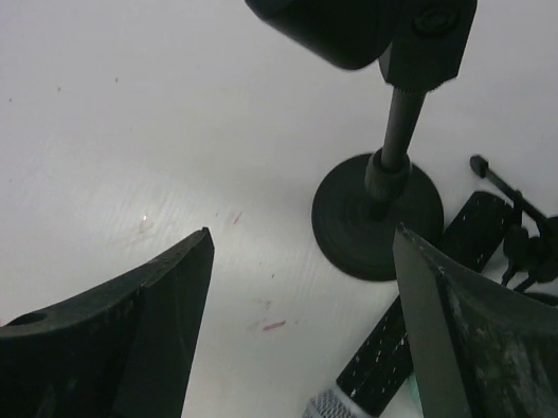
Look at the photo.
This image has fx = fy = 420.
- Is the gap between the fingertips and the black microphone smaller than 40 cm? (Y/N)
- Y.
